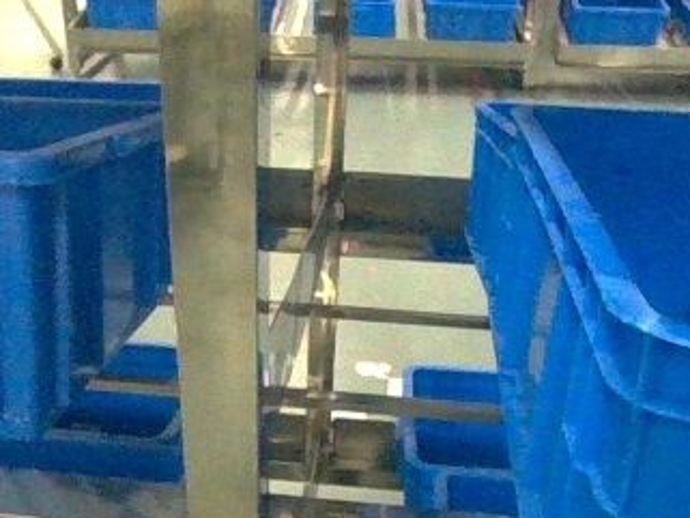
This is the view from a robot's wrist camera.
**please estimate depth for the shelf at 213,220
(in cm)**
about 36.6 centimeters

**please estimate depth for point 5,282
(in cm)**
about 48.0 centimeters

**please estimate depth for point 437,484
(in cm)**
about 92.8 centimeters

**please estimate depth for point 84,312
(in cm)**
about 54.6 centimeters

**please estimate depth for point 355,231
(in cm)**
about 113.9 centimeters

